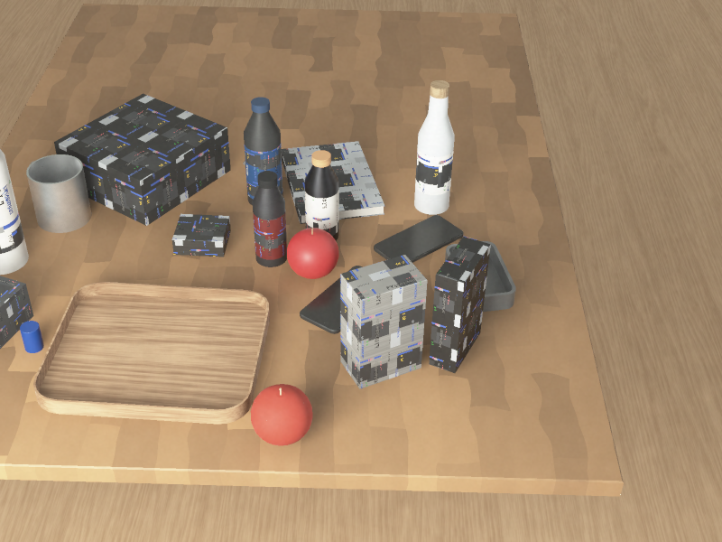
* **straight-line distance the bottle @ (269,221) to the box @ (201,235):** 0.13 meters
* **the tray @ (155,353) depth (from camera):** 1.46 meters
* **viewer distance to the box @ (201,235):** 1.63 meters
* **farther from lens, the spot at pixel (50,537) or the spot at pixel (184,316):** The spot at pixel (50,537)
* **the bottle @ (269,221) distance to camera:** 1.57 meters
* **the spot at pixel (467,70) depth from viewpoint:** 2.16 meters
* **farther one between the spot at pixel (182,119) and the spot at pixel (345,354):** The spot at pixel (182,119)
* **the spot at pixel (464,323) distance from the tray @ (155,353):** 0.44 meters
